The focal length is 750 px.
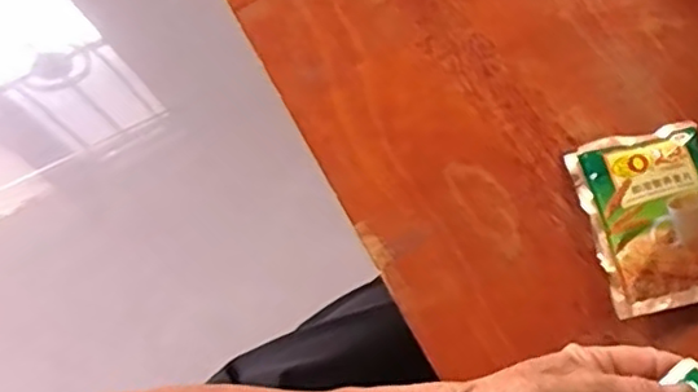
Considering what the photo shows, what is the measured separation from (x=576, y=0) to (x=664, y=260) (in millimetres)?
200

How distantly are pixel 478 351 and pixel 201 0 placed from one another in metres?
0.980

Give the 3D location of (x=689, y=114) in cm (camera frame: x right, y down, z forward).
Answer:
(21.8, -5.3, 45.3)

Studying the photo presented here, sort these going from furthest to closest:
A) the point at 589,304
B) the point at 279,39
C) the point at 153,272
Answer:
the point at 153,272 → the point at 279,39 → the point at 589,304

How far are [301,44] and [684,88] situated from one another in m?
0.263

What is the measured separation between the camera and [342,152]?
1.652 ft

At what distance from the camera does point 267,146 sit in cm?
114.7

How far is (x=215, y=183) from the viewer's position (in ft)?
3.699

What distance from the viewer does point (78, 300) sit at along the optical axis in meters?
1.063

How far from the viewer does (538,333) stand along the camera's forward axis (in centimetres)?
42.9

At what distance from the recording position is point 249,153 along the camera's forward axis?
3.766ft

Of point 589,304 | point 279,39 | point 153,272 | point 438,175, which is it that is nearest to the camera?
point 589,304

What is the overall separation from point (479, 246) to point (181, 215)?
71.2cm

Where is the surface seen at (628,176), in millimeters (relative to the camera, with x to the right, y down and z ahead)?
(169, -12, 434)

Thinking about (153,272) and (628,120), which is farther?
(153,272)

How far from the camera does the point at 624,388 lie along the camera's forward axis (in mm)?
353

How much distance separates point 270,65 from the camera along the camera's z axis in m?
0.541

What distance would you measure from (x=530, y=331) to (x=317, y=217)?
25.83 inches

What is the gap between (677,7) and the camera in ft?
1.600

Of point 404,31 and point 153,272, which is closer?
point 404,31

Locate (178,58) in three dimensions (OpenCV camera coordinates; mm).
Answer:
(-255, -214, 1244)

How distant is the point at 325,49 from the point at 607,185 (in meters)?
0.217
